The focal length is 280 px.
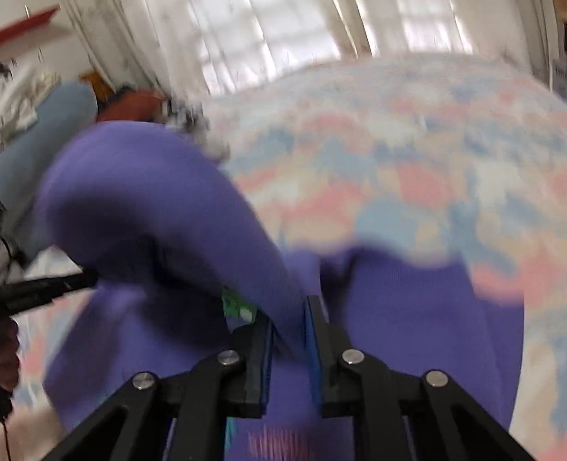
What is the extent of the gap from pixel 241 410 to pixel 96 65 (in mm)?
1902

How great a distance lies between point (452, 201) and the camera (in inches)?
11.52

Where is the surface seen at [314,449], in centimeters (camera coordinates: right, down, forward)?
(1.9, 13.8, 13.4)

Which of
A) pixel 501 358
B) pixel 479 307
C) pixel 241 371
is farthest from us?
pixel 479 307

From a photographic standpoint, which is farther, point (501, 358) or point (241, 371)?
point (501, 358)

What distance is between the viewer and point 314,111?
2.009ft

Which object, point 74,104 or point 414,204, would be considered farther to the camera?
point 74,104

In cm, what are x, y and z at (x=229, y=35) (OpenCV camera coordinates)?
(-25.6, -92.2, 105.7)

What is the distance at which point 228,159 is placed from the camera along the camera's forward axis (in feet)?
1.870

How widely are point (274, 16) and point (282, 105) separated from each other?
63.9 centimetres

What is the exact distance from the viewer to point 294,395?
15.4 centimetres

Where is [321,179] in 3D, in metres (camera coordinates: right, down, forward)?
(0.058, -0.077, 0.411)

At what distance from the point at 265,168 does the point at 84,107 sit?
2.673ft

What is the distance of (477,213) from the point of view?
10.51 inches

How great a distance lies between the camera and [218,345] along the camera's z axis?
0.207 metres

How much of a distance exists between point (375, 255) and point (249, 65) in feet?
4.141

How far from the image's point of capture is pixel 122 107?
45.8 centimetres

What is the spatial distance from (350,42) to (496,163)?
97.7 centimetres

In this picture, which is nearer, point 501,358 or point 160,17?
point 501,358

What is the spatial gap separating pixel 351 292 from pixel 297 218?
0.152 metres

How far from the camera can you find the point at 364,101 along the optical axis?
57.5 centimetres

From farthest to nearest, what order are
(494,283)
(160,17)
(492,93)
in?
(160,17) > (492,93) > (494,283)

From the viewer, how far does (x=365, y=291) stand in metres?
0.235
